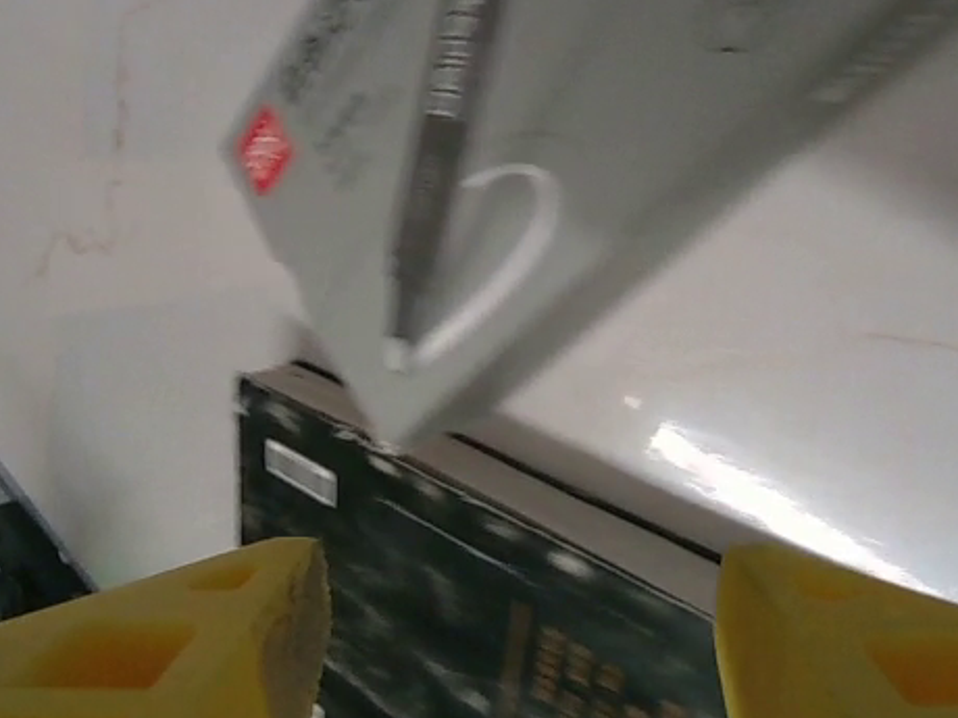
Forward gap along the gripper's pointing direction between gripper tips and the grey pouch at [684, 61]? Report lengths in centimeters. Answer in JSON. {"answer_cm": 5.5}
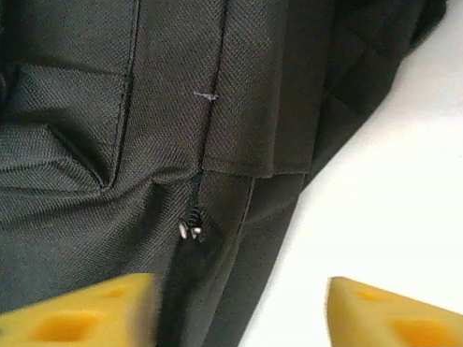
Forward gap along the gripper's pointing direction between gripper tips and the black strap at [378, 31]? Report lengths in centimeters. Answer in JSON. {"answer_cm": 10.4}
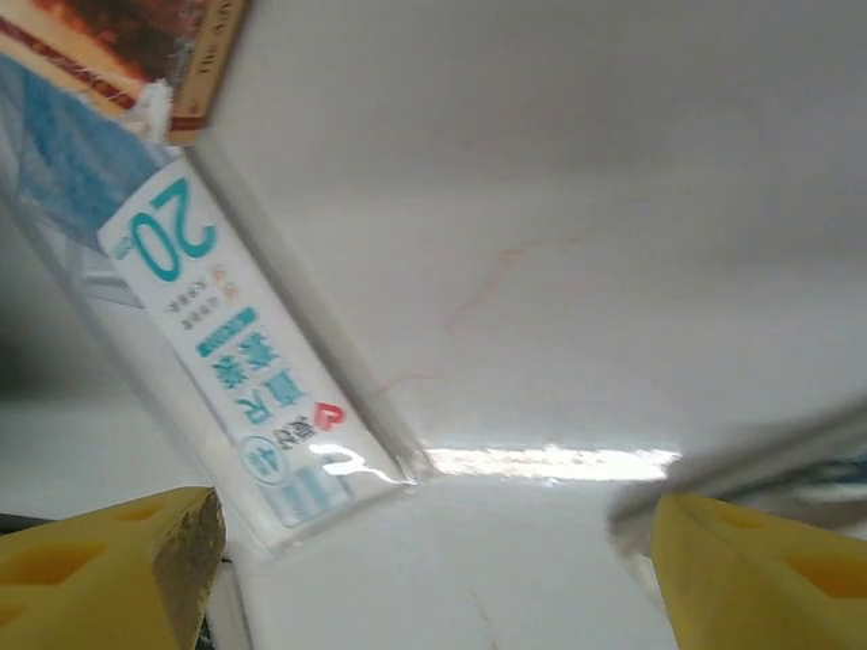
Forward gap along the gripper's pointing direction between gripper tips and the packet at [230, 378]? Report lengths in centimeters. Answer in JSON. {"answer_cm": 9.4}
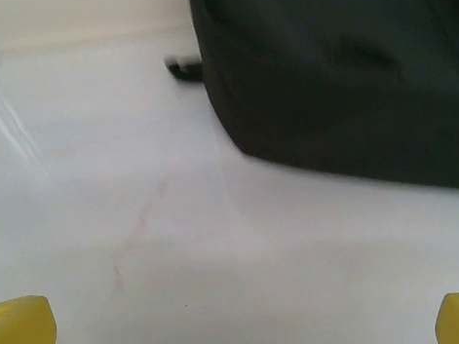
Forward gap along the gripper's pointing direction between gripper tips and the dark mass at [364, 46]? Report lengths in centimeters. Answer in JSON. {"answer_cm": 15.0}
